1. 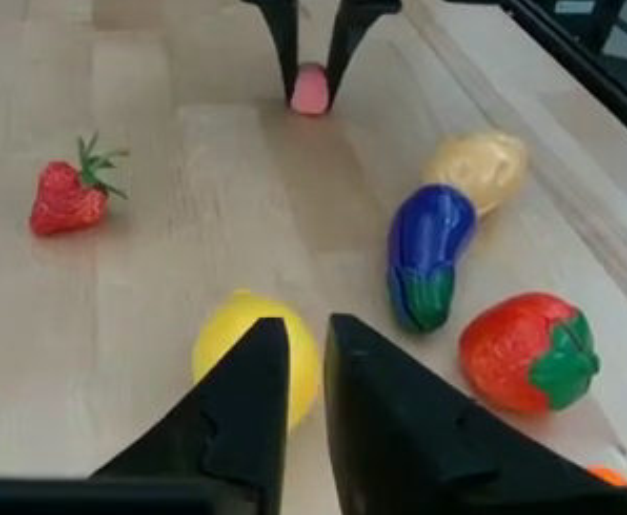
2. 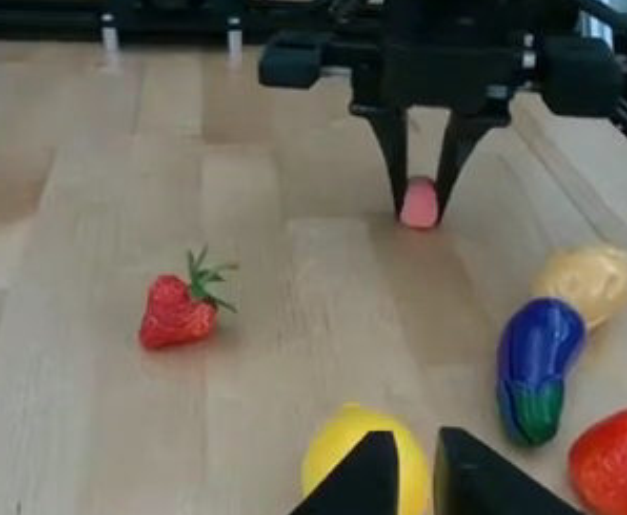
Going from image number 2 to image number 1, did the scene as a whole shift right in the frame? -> no
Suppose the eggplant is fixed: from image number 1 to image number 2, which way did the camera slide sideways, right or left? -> left
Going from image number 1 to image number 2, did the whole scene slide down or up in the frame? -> down
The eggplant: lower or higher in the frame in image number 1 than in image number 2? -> higher
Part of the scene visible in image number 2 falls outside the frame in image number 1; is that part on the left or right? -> left
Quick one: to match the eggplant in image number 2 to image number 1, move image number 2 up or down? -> up
